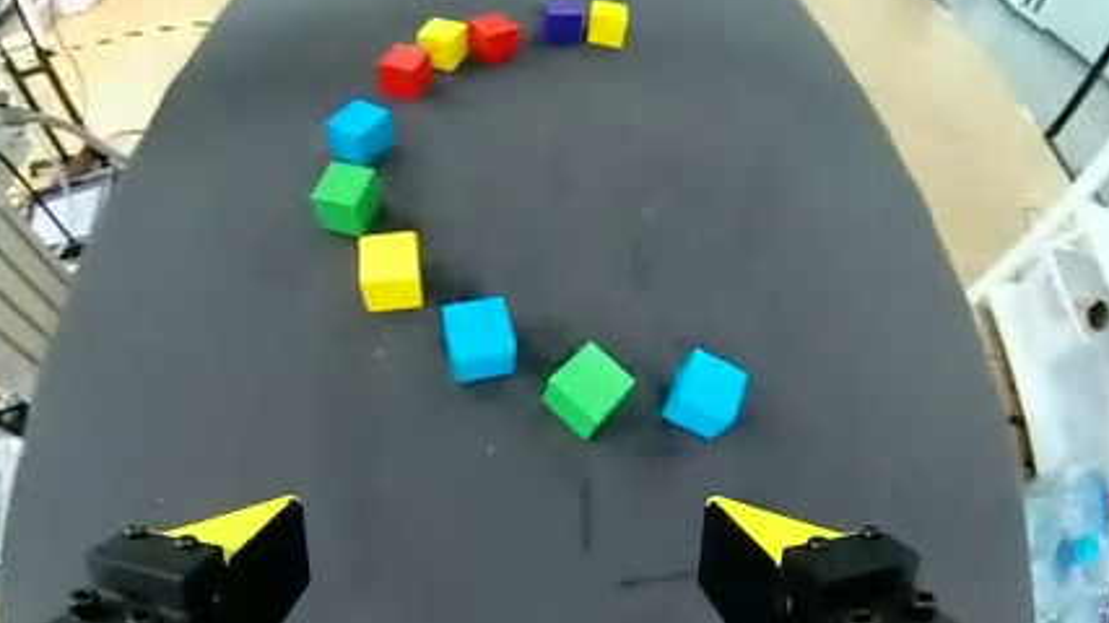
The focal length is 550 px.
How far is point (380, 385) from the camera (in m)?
0.275
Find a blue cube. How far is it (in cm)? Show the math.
Position in the image: (705, 398)
Edge pixels: (691, 432), (724, 361)
Size in pixels = sqrt((724 - 691)^2 + (432 - 361)^2) = 78 px
True size ≈ 3.9 cm
Depth = focal length * true size / size in pixels = 550 * 3.9 / 78 = 27.5 cm
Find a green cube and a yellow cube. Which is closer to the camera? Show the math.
Green cube: pixel (590, 385), depth ≈ 25.3 cm
Yellow cube: pixel (388, 255), depth ≈ 27.8 cm
Comparison: 25.3 < 27.8
Closer to the camera: green cube
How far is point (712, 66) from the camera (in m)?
0.447
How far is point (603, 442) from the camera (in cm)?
27.0
